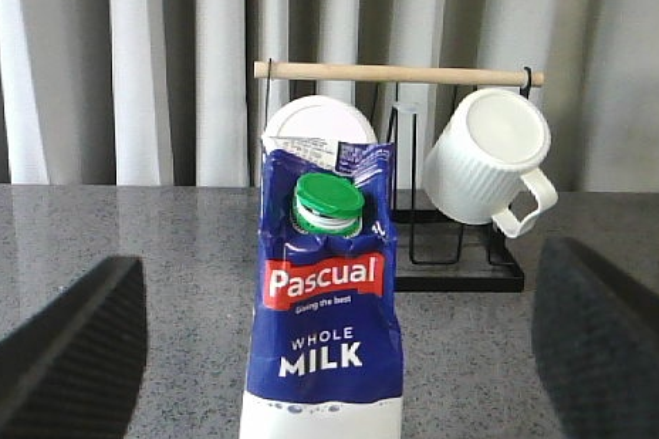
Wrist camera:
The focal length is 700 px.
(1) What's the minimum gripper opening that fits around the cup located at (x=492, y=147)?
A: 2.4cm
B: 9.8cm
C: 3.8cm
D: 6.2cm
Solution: B: 9.8cm
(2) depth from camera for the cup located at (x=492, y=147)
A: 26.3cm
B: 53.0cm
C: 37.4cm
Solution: B: 53.0cm
